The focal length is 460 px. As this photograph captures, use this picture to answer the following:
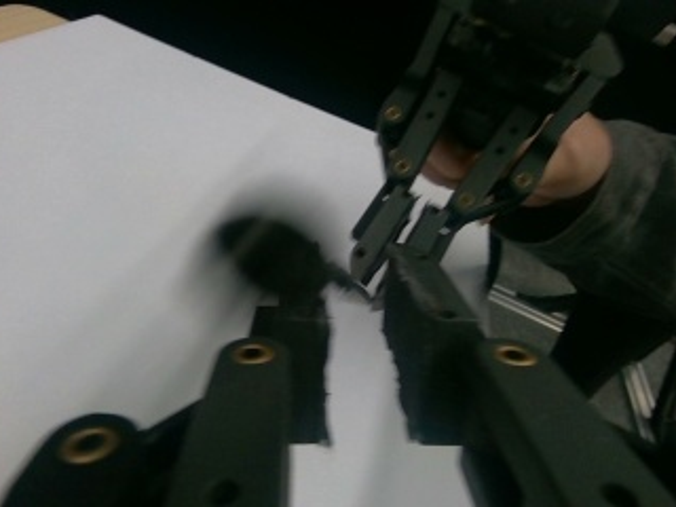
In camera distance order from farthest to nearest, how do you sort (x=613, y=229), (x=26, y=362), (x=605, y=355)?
(x=605, y=355)
(x=613, y=229)
(x=26, y=362)

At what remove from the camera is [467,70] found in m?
0.182

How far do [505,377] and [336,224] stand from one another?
12.99 inches

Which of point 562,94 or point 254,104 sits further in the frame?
point 254,104

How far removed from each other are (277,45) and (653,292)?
0.516m

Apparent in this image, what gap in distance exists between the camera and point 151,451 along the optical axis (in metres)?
0.060

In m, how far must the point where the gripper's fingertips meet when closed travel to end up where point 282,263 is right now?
0.227

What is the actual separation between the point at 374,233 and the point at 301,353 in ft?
0.288

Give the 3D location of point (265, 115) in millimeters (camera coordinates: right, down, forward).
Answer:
(-78, -147, 483)

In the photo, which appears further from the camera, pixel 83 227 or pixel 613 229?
pixel 83 227

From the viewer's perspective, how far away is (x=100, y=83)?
16.60 inches

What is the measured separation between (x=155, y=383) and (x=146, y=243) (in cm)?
10.6

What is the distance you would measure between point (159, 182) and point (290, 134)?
165 mm

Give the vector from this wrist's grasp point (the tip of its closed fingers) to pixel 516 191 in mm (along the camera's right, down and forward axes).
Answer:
(61, -30, 58)

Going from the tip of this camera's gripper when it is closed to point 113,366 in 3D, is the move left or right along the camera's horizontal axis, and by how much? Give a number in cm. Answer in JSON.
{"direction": "left", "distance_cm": 12.3}

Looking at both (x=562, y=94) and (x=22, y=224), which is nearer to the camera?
(x=562, y=94)

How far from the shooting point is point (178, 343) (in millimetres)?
260

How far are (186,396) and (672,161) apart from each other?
0.308 meters

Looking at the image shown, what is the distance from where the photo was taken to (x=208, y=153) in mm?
401

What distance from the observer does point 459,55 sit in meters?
0.182

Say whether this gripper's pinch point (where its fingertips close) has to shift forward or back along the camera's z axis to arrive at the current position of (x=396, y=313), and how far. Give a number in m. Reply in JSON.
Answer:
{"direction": "back", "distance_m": 0.018}

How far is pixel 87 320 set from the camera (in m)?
0.249

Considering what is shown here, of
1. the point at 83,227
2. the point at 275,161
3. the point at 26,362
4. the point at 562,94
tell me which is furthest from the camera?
the point at 275,161

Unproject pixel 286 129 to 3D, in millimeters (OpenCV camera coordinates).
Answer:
(-55, -129, 477)

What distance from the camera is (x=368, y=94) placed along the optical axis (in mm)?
627

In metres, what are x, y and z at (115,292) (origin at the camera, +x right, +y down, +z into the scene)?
(-0.134, 0.024, 0.268)

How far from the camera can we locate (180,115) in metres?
0.430
